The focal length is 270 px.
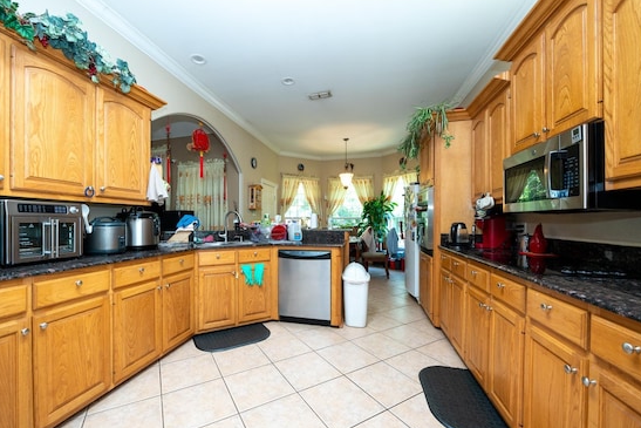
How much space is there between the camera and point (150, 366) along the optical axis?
75.8 inches

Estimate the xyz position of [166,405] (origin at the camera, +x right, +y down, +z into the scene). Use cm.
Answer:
(-95, 117, 153)

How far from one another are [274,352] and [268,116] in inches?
140

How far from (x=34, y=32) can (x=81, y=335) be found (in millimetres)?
1696

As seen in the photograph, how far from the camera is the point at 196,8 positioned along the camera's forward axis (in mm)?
2120

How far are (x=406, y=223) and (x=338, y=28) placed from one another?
2918 mm

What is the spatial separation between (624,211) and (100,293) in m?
3.02

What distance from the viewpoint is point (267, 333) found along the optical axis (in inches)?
102

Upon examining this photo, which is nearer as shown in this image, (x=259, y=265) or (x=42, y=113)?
(x=42, y=113)

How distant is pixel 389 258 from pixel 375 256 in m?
0.67

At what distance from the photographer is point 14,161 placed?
4.35 ft

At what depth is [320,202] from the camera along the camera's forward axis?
7097 mm

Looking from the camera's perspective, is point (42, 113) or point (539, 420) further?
point (42, 113)

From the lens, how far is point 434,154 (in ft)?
9.74

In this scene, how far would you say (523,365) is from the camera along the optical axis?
1.33 metres

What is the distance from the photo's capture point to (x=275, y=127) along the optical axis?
16.1 feet

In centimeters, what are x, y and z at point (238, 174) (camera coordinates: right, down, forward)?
(-144, -68, 452)

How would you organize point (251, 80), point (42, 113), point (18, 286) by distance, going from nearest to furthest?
1. point (18, 286)
2. point (42, 113)
3. point (251, 80)

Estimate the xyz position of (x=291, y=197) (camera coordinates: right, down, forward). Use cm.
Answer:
(-78, -39, 667)

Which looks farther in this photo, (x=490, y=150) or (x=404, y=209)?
(x=404, y=209)

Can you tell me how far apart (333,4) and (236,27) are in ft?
2.85

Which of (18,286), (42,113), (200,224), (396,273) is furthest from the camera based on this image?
(396,273)

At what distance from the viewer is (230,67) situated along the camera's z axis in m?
2.94
